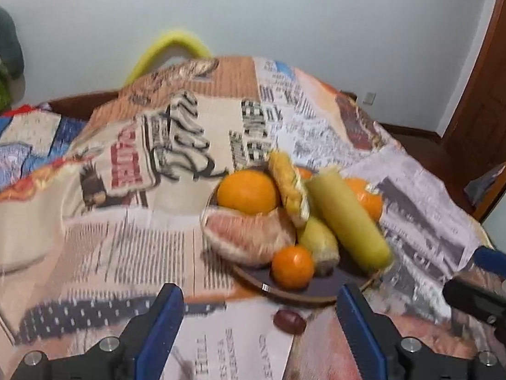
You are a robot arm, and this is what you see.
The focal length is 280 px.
Input: width of the peeled pinkish segment less than 0.09 metres?
Output: Yes
Input: If the peeled pinkish segment stays put, which way does the dark round plate located at (320,291) go to reach it, right or left?
Output: Left
